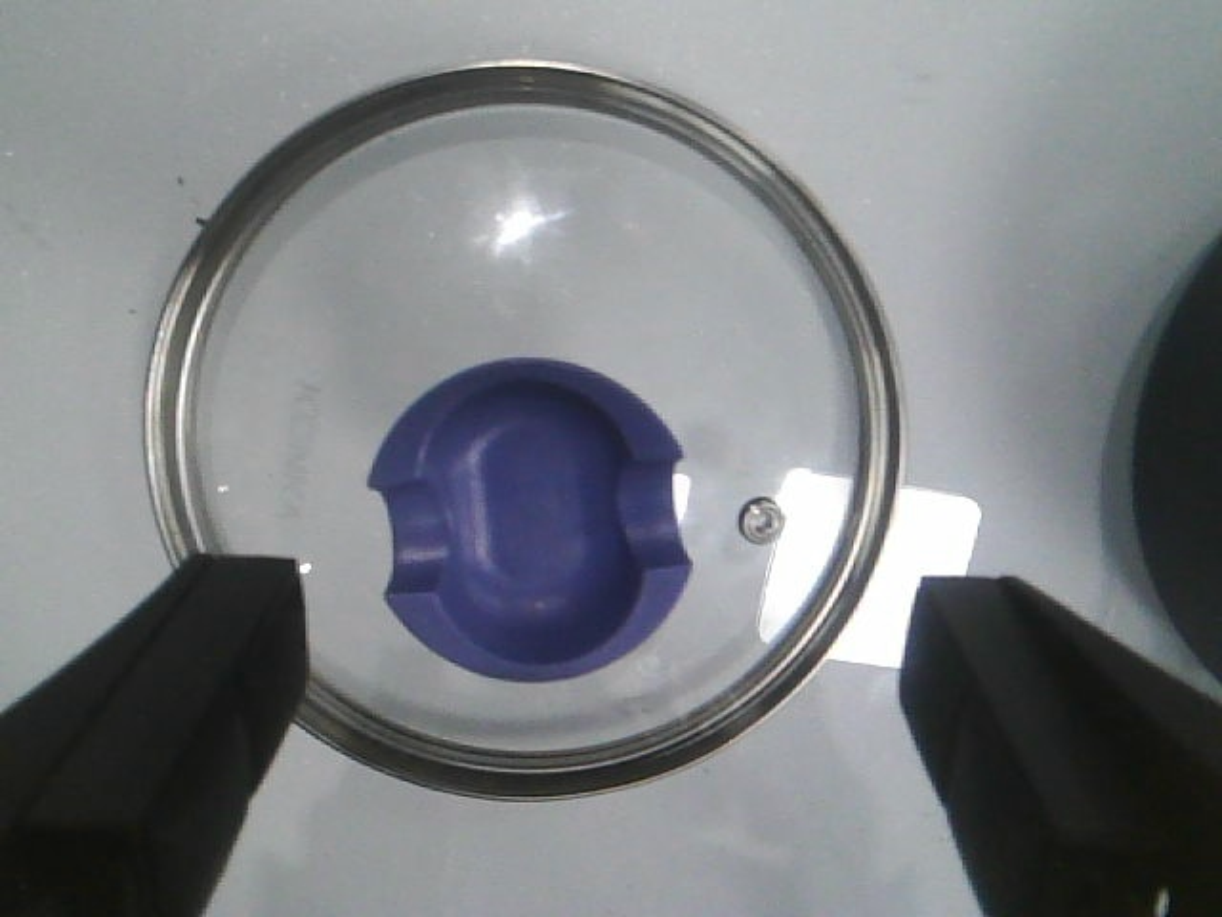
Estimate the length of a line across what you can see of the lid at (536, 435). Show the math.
True size ≈ 17.2 cm
Edge pixels: (300, 131), (757, 719)
Size in the image = √((757 - 300)² + (719 - 131)²) = 745 px
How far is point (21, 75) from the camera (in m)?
0.200
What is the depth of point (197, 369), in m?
0.213
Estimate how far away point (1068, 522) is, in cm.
23.5
